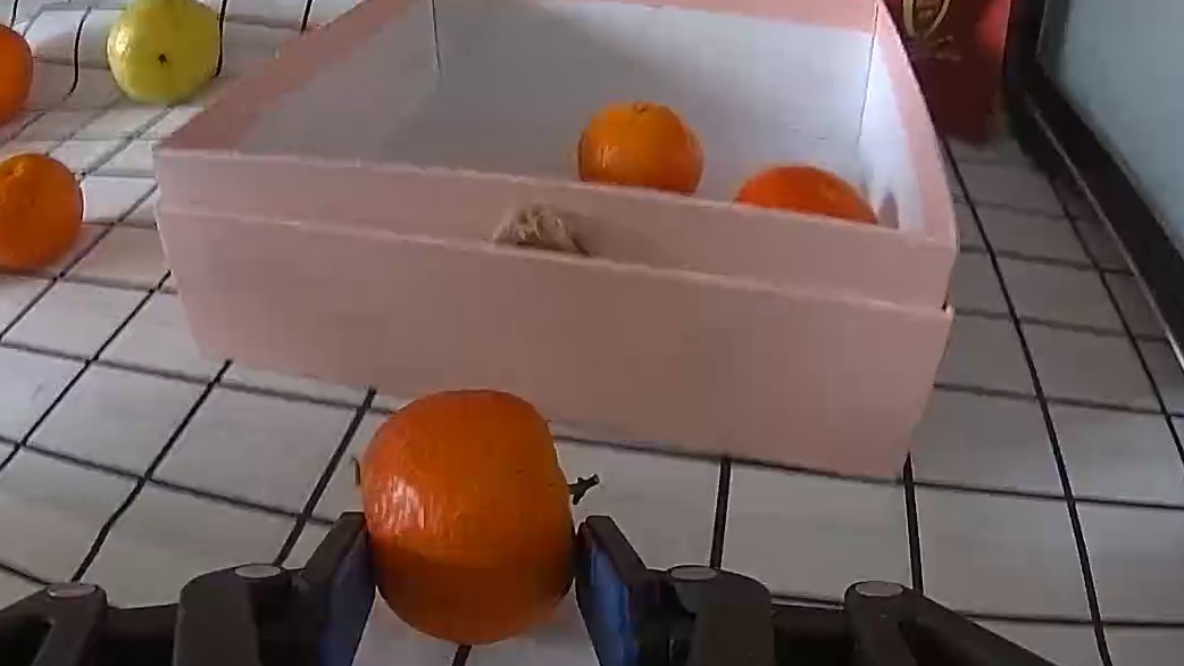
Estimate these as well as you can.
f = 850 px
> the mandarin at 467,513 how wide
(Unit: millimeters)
30 mm.
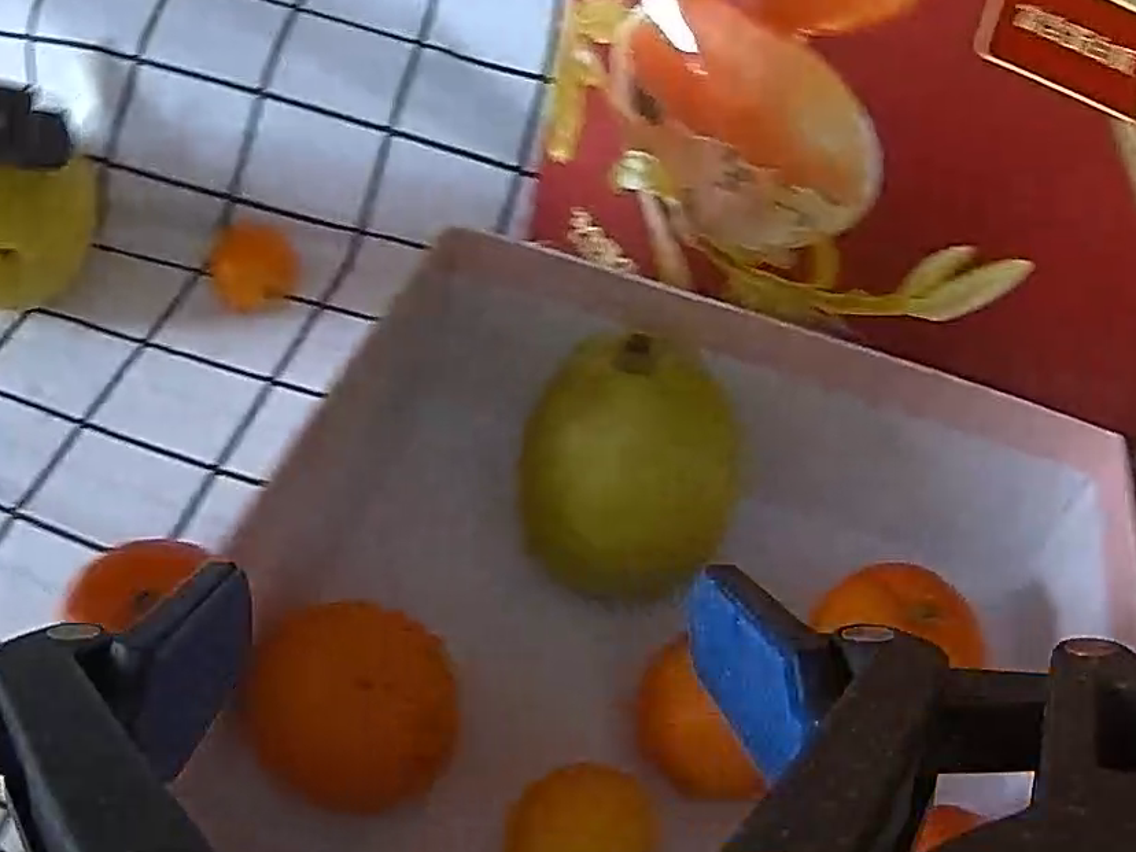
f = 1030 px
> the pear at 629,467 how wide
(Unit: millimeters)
55 mm.
